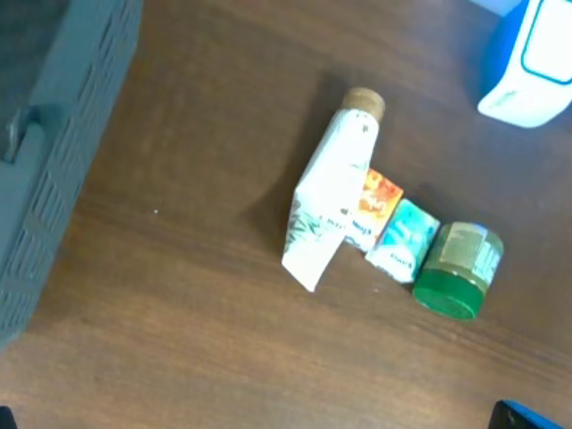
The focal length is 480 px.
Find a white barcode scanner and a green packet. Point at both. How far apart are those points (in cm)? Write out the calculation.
White barcode scanner: at (542, 45), depth ≈ 51.2 cm
Green packet: at (396, 256), depth ≈ 48.8 cm
Difference in the image plane ≈ 28.5 cm
Depth difference = 51.2 − 48.8 = 2.4 cm
Straight-line distance = √(difference in the image plane² + depth difference²) = √(28.5² + 2.4²) = 28.6 cm
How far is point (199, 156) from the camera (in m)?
0.489
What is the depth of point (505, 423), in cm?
8.8
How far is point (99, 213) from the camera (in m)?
0.460
